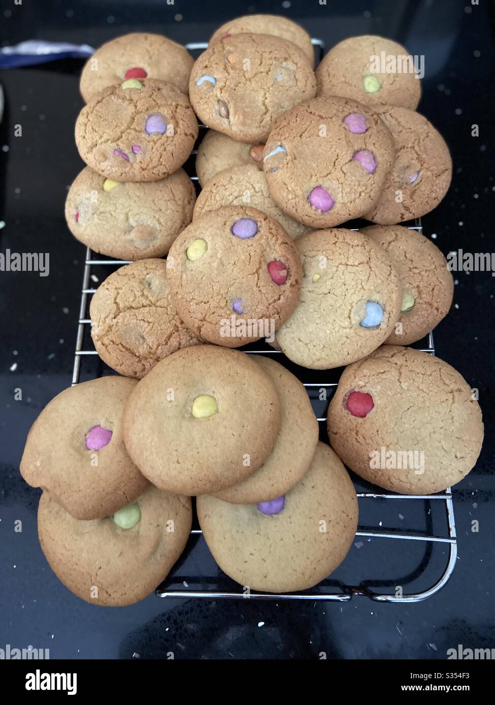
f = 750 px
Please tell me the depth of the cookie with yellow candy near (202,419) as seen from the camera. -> ~13.5 inches
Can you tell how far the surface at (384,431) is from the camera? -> ~14.7 inches
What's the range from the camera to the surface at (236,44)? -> ~16.0 inches
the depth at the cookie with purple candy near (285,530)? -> ~14.4 inches
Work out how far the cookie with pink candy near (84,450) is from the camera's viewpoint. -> ~14.2 inches
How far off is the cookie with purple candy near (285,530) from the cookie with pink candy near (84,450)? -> ~4.2 inches
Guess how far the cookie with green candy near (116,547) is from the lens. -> ~14.4 inches
